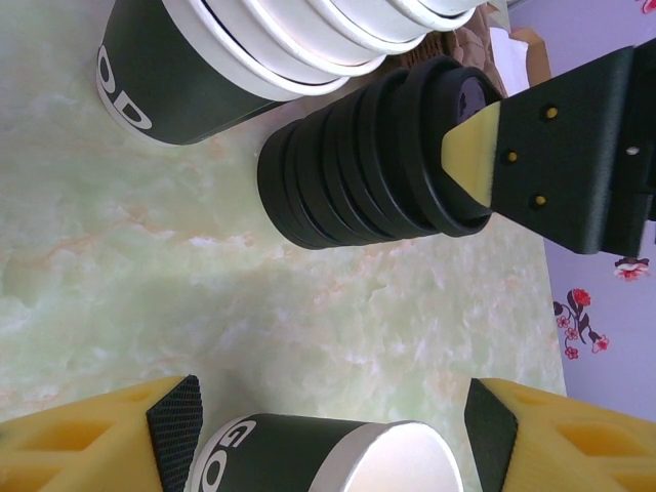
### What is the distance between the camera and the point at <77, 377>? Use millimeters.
175 millimeters.

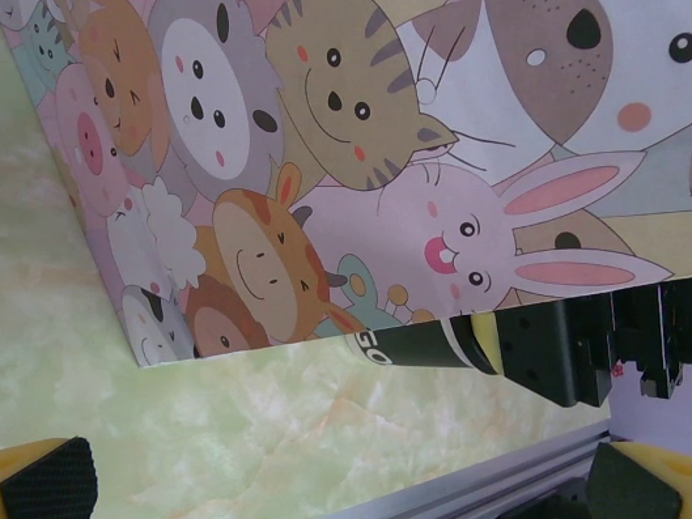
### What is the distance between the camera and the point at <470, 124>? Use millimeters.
114 millimeters.

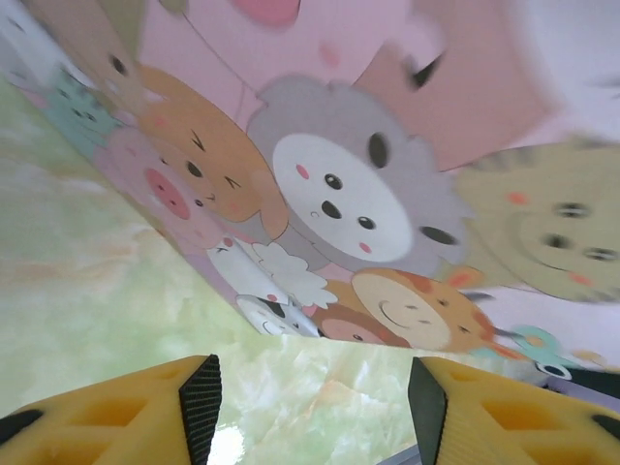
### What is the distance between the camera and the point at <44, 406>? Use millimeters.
65 millimeters.

